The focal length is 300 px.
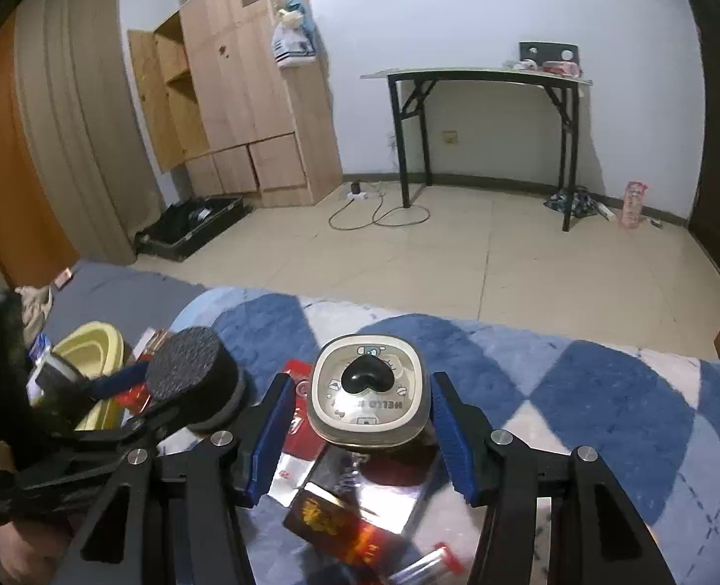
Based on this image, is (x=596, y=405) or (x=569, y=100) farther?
(x=569, y=100)

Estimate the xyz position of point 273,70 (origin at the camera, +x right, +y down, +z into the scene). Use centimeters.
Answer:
(-45.5, -118.6, 126.0)

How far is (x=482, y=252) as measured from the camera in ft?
3.741

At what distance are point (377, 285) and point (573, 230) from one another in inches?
40.12

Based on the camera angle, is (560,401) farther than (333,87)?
No

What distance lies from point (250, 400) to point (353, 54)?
1953 mm

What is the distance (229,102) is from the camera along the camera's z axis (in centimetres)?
145.7

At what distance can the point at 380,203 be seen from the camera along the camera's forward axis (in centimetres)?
163.2

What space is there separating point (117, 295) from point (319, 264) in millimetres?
884

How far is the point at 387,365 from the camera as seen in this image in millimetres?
114

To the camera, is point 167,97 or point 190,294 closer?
point 190,294

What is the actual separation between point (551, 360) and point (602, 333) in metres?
0.831

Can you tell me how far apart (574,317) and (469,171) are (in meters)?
1.161

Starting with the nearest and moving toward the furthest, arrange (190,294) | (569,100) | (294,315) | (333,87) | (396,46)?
1. (294,315)
2. (190,294)
3. (569,100)
4. (396,46)
5. (333,87)

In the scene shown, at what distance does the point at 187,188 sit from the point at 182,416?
97.63 inches

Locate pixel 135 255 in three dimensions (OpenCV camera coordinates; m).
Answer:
(-1.569, -0.272, 1.695)

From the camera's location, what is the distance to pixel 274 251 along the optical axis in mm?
1392

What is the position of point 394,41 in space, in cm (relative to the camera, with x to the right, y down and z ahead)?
(20.0, -143.9, 129.6)

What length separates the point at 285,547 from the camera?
0.130 metres

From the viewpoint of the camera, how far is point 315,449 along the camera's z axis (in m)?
0.152

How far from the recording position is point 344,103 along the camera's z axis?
1665 mm

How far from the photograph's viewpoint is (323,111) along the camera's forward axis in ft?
5.428

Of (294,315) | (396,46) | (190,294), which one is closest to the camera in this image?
(294,315)
